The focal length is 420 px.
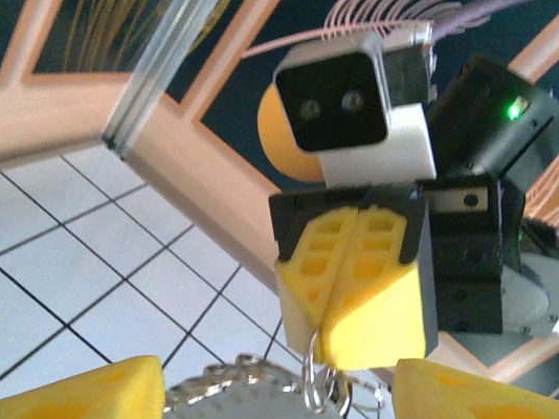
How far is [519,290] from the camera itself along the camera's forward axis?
9.51 inches

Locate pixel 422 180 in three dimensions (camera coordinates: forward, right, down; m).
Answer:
(0.186, 0.064, -0.013)

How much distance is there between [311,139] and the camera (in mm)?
185

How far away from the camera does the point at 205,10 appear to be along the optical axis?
63.8 centimetres

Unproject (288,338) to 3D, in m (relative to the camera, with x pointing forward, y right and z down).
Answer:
(0.148, 0.003, 0.047)

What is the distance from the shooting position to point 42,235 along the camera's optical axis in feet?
1.506

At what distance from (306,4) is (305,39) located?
4.6cm

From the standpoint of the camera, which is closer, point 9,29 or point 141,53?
point 9,29

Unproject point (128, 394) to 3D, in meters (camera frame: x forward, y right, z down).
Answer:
(0.072, -0.027, 0.033)

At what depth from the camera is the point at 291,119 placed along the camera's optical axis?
0.182m

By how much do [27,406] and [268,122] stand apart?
0.637 meters

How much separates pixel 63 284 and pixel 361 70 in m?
0.397

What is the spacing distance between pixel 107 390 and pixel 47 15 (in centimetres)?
48.1

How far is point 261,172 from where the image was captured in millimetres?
708

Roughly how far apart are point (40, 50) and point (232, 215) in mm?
387

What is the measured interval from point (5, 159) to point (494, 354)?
802 mm

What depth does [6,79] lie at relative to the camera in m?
0.444

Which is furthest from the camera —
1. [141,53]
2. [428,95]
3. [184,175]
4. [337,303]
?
[184,175]

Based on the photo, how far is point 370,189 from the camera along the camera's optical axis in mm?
181

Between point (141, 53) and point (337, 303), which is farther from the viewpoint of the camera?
point (141, 53)

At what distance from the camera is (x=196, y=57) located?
0.673 m

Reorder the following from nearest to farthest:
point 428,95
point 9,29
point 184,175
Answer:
1. point 428,95
2. point 9,29
3. point 184,175

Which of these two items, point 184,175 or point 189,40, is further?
point 184,175
